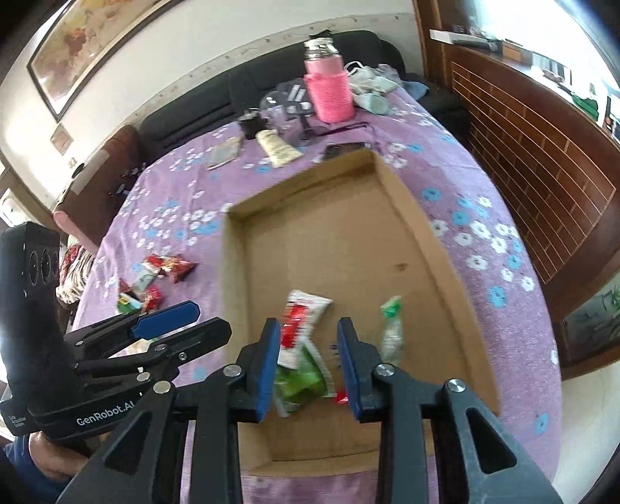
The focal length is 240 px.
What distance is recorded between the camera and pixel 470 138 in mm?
841

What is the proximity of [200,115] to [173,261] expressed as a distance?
1.45 meters

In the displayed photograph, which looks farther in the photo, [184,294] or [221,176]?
[221,176]

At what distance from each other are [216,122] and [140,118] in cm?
80.3

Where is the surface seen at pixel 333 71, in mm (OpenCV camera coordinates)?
(45, -358, 341)

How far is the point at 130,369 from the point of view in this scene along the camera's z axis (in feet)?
0.28

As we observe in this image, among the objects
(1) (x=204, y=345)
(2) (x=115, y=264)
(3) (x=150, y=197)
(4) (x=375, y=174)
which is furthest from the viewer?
(3) (x=150, y=197)

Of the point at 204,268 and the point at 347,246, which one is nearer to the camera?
the point at 347,246

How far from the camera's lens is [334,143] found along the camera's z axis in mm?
384

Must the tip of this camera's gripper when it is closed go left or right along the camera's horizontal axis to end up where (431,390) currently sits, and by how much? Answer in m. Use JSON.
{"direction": "right", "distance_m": 0.040}

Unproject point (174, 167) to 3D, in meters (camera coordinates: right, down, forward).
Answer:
(-0.399, -0.280, 0.584)

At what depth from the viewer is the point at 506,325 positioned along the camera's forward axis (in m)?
0.16

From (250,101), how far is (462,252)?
1.48 meters

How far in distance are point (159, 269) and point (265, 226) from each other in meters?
0.21

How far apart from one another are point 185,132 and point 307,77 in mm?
1395

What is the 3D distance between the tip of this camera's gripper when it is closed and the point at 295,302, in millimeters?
96

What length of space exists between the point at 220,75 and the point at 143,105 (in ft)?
2.40

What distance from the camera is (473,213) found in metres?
0.23

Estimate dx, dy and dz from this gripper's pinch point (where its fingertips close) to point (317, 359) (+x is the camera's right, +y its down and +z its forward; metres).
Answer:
(0.006, 0.040, 0.047)

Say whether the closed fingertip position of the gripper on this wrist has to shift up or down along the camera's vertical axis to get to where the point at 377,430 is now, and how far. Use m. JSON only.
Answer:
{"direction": "down", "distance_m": 0.104}

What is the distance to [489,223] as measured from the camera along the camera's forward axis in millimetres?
220

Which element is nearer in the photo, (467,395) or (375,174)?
(467,395)

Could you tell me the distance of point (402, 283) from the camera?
211 mm

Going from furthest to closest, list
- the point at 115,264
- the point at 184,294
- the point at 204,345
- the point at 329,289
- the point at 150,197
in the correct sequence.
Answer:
the point at 150,197
the point at 115,264
the point at 184,294
the point at 329,289
the point at 204,345

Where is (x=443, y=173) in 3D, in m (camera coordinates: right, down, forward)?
(0.178, -0.118, 0.264)

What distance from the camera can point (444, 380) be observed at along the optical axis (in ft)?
0.52

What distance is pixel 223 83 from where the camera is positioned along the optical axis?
112.9cm
